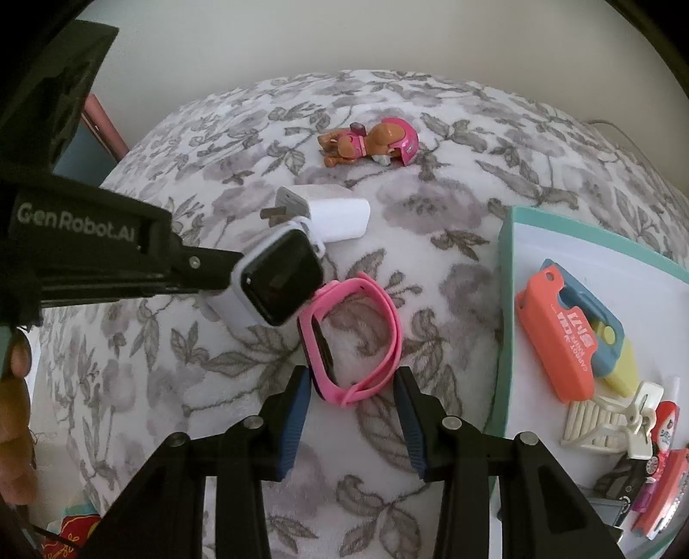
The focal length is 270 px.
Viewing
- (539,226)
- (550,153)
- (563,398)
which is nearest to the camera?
(563,398)

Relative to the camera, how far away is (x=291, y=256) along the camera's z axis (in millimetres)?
103

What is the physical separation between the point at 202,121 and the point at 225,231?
36.5cm

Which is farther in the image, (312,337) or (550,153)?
(550,153)

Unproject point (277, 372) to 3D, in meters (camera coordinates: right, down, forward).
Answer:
(-0.039, 0.038, 0.139)

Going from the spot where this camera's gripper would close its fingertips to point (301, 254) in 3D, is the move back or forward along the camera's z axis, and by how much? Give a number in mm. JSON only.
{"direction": "back", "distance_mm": 24}

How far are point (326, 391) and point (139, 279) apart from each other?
94mm

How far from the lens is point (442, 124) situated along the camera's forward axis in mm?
208

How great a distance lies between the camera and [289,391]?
0.326ft

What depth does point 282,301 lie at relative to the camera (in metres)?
0.103

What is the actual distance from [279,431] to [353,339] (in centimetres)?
7.2

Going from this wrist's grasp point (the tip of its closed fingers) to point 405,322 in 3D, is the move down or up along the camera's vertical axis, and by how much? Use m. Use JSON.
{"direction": "up", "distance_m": 0.026}

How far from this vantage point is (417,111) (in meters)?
0.225

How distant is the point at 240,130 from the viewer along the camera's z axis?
11.02 inches

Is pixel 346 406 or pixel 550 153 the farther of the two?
pixel 550 153

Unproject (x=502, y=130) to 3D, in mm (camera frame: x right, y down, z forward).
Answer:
(156, -175, 194)

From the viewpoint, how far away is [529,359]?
11.4 cm

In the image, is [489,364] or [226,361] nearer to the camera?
[489,364]

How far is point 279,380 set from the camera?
13.7cm

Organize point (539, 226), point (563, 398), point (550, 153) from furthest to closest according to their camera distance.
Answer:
point (550, 153), point (539, 226), point (563, 398)

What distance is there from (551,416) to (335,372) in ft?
0.394

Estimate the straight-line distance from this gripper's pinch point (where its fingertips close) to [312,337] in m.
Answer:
0.027

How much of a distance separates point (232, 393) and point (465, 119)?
0.317 metres

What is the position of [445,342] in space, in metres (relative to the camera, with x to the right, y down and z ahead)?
(0.050, 0.020, 0.130)

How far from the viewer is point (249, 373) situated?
0.142 metres

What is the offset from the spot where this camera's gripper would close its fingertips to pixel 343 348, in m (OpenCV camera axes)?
(-0.004, -0.012, 0.010)

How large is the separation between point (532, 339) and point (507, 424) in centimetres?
5.2
